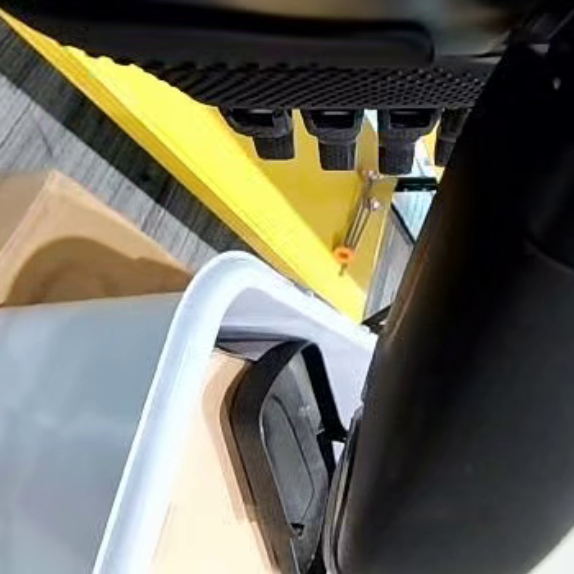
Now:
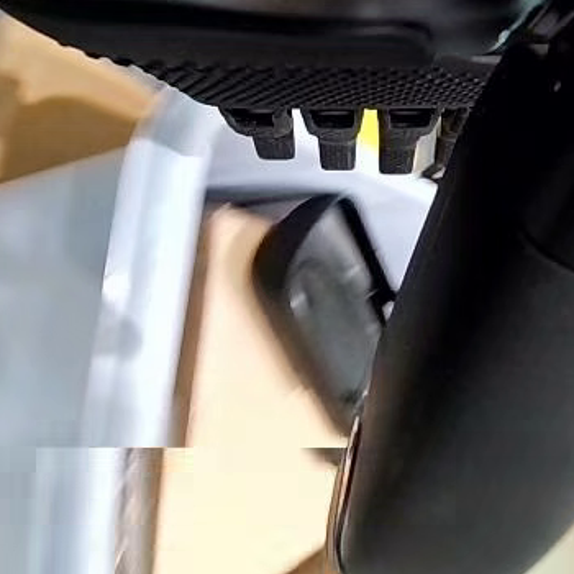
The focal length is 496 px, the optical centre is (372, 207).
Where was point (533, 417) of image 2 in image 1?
on the gripper
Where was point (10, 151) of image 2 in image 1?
[23, 283]
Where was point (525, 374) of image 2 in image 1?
on the gripper
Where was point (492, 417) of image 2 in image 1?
on the gripper
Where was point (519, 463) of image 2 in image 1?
on the gripper
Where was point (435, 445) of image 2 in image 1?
on the gripper
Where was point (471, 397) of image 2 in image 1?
on the gripper
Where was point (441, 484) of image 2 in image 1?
on the gripper
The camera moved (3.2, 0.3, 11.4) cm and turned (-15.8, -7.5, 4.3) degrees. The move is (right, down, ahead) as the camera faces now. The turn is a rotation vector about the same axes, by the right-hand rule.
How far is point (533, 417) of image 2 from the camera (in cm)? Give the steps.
In image 1: it moves with the camera, so can't triangulate
Depth ≈ 6.4 cm
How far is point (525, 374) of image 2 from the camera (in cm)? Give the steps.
In image 1: it moves with the camera, so can't triangulate
Depth ≈ 6.1 cm
